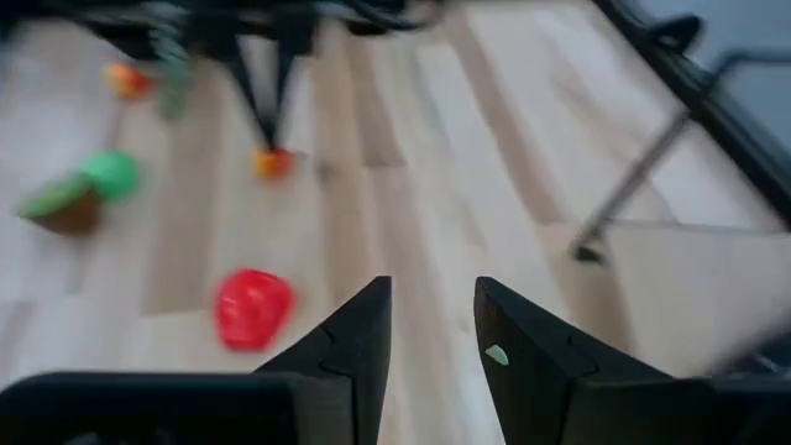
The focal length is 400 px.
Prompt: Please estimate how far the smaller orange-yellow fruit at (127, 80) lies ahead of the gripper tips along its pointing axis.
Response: 32.5 cm.

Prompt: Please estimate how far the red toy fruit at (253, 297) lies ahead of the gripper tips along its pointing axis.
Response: 13.7 cm.

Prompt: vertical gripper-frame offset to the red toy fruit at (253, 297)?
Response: Down 8.4 cm.

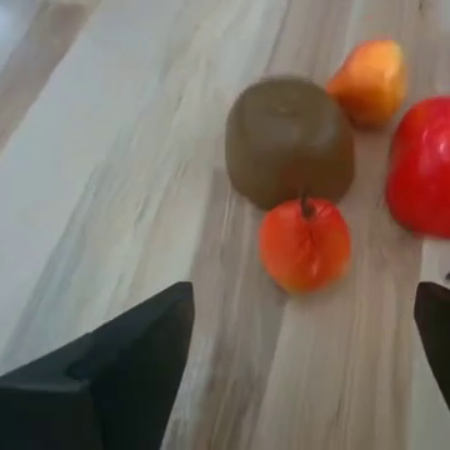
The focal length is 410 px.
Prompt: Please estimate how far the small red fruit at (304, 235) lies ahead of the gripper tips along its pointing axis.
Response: 1.9 cm.

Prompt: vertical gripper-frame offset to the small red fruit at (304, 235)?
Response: Up 1.1 cm.

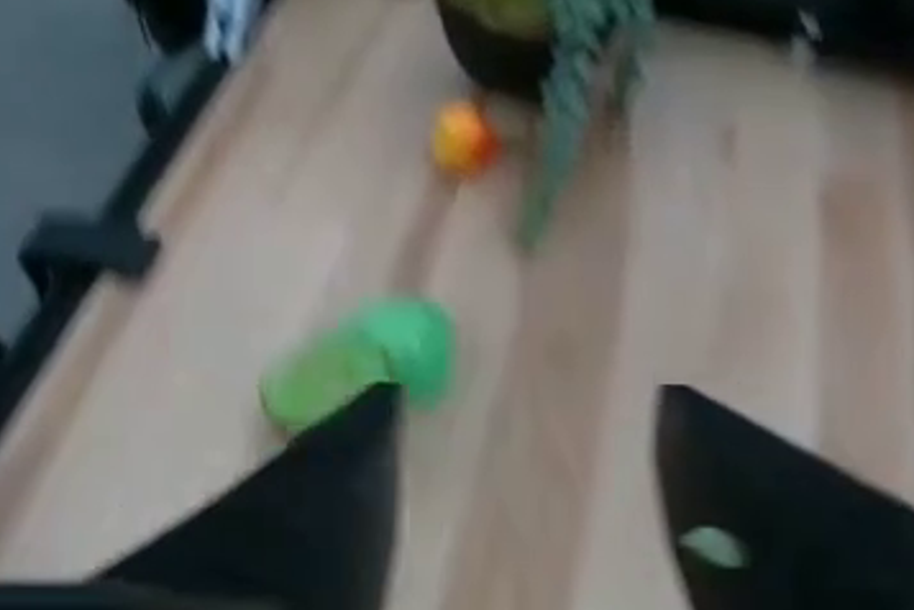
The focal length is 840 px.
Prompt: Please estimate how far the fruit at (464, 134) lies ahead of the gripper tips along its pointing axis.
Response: 30.9 cm.

